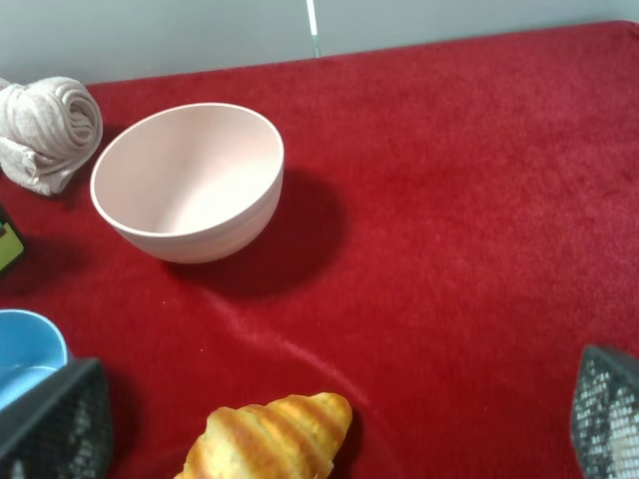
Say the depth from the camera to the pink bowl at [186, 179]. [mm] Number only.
540
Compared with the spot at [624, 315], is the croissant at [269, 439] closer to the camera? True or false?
true
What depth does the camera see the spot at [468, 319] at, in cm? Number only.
43.7
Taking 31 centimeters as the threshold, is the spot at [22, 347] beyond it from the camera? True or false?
true
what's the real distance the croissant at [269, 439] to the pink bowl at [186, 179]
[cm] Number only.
27.2
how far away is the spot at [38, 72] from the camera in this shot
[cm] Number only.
70.8
